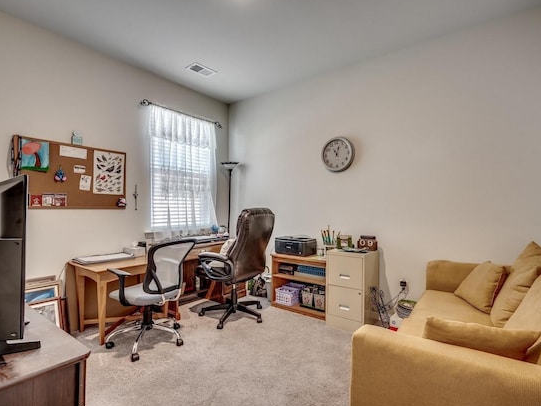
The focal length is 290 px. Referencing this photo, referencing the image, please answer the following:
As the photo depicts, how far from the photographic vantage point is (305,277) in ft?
11.4

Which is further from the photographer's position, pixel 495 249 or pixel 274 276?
pixel 274 276

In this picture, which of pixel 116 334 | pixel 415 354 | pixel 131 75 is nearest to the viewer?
pixel 415 354

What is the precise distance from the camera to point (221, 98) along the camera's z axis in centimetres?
446

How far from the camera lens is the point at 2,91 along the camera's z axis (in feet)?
8.13

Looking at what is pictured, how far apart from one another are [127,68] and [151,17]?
1.02 m

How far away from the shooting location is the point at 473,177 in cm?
269

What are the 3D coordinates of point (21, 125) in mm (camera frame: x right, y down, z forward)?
(-2192, -683, 2580)

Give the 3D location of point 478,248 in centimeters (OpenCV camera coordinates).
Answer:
(187, 41, 267)

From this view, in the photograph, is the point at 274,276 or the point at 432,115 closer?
the point at 432,115

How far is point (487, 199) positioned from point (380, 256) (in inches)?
44.2

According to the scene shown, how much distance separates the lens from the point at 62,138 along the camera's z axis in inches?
111

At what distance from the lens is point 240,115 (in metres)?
4.56

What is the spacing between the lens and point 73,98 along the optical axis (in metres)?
2.90

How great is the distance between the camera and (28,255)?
8.57 feet

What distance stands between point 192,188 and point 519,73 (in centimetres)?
366

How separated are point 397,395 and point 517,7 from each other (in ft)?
10.2

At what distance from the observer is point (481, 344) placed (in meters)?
1.16

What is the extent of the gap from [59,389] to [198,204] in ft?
10.5

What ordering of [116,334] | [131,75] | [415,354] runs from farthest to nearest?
[131,75] → [116,334] → [415,354]

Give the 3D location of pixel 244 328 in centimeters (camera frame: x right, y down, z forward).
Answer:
(-26, 125, 296)

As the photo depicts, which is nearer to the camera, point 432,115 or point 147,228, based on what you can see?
point 432,115

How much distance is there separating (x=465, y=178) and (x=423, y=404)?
2.24 meters
